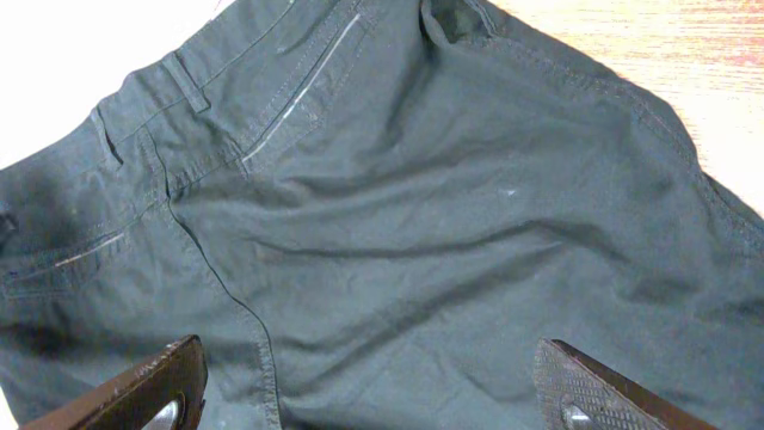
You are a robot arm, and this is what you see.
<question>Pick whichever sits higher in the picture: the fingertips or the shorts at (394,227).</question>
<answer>The shorts at (394,227).</answer>
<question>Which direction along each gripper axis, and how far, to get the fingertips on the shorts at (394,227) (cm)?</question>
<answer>Right: 1.0 centimetres, down: 4.3 centimetres and forward: 15.7 centimetres.</answer>
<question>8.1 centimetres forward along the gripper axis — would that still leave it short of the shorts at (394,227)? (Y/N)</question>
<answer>Y.</answer>
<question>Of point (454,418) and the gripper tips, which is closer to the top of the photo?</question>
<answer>The gripper tips.</answer>
